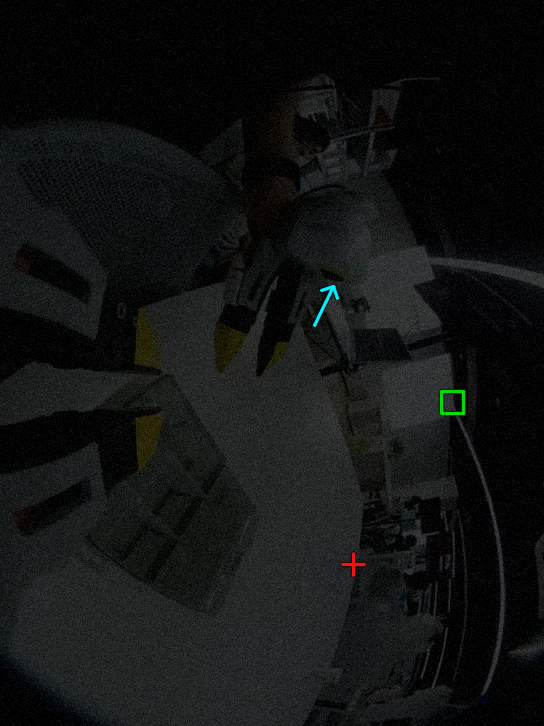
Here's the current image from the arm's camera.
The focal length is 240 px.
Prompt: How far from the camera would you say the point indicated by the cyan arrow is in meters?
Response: 2.480 m, roughly.

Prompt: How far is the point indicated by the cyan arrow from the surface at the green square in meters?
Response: I'd say 4.305 m.

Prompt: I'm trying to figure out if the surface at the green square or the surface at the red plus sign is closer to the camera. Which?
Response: the surface at the red plus sign

